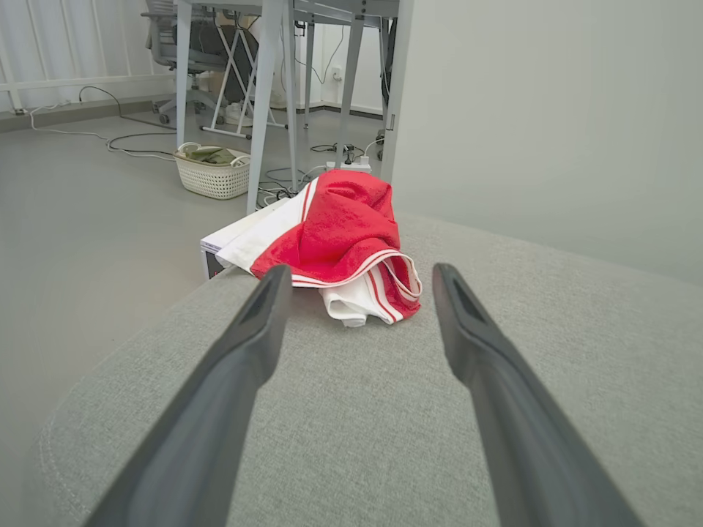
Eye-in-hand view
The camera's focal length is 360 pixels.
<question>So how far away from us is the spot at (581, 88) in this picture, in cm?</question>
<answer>57.0 centimeters</answer>
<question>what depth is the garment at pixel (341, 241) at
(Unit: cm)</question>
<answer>34.4 centimeters</answer>
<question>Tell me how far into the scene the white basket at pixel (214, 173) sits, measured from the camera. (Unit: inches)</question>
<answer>52.9 inches</answer>
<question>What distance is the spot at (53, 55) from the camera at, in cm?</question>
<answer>207.0 centimeters</answer>
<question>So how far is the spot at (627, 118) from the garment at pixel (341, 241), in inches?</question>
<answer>21.4 inches</answer>
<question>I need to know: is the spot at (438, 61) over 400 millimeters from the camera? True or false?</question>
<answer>True</answer>
